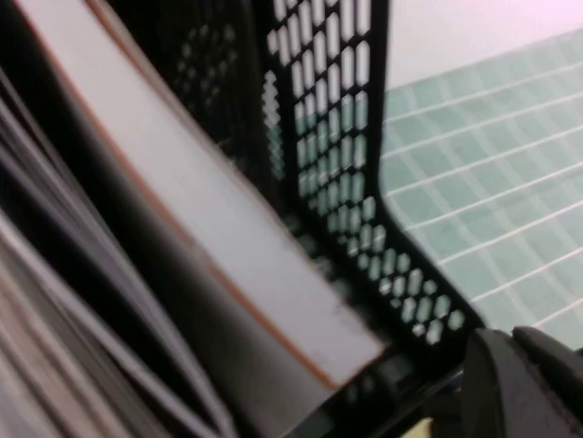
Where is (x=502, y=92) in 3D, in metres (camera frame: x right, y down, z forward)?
(0.244, -0.146, 0.664)

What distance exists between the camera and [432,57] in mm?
609

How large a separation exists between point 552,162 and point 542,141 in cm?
2.9

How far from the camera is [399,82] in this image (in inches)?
24.29

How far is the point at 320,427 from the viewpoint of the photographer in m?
0.37

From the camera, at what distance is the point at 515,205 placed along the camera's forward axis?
0.57 m

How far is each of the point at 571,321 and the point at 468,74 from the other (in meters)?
0.31

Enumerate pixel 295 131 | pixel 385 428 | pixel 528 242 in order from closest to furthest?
pixel 385 428 → pixel 295 131 → pixel 528 242

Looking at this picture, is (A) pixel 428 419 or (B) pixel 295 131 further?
(B) pixel 295 131

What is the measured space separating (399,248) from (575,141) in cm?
35.5

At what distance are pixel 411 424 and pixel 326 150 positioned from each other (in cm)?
20.3

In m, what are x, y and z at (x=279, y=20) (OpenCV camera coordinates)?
(-0.008, -0.138, 0.397)

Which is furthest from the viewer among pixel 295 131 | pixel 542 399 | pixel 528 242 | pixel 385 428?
pixel 528 242

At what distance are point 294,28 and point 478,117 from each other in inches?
12.34

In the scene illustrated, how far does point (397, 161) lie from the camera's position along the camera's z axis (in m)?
0.57

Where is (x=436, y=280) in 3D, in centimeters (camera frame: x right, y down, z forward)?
(10.1, 4.3, 39.5)

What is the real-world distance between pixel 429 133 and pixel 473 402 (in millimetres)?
520

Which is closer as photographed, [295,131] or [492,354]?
[492,354]

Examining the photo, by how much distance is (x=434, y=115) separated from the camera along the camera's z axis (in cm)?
61.8

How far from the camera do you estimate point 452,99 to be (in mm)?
638

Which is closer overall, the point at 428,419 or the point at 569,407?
the point at 569,407

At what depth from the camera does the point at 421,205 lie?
0.55 metres

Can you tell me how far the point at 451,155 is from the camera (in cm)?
59.2
